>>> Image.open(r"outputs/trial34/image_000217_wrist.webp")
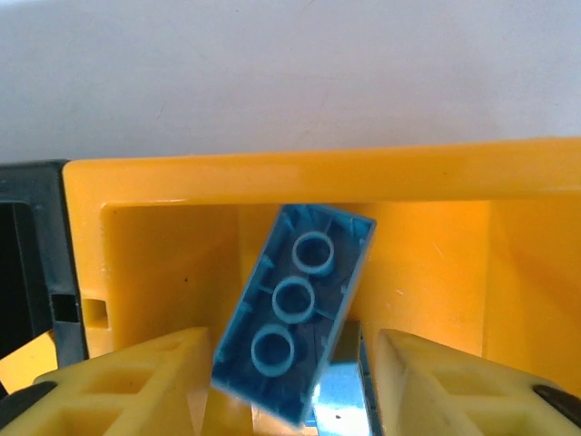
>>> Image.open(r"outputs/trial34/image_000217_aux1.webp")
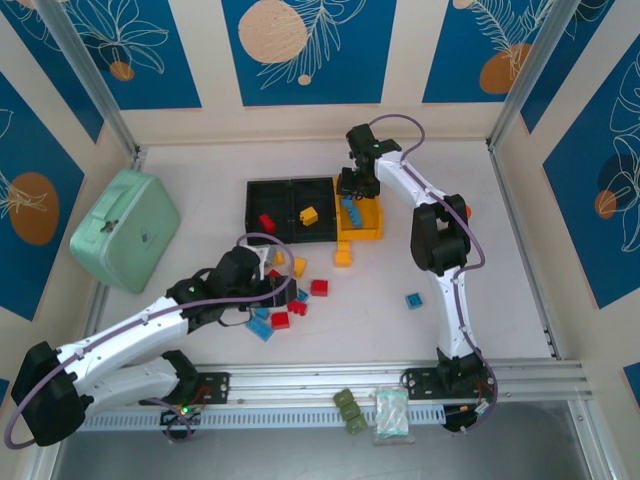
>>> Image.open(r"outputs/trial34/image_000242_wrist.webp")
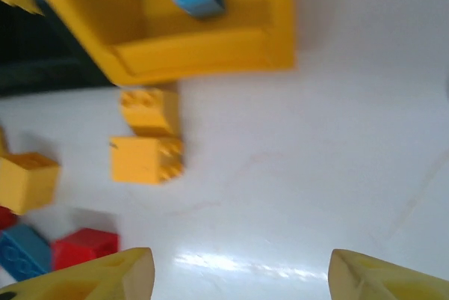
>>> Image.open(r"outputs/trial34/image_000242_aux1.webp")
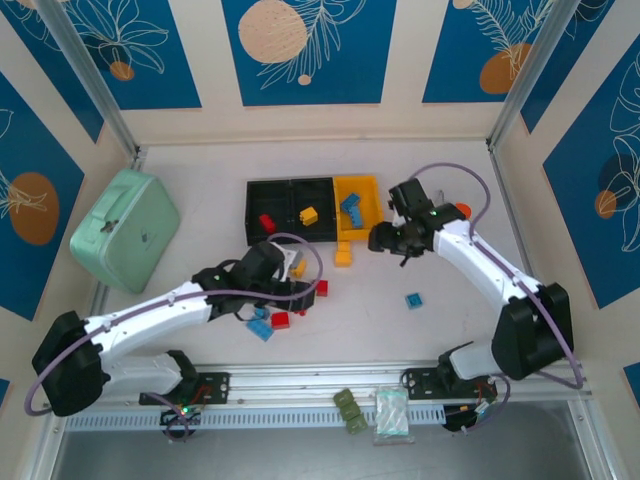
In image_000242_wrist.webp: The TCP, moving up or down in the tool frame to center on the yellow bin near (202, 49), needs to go 2.1 inches up.
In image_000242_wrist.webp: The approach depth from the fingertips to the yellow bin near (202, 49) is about 4.3 inches.
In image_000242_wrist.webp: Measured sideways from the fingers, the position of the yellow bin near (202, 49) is 0.9 inches left.
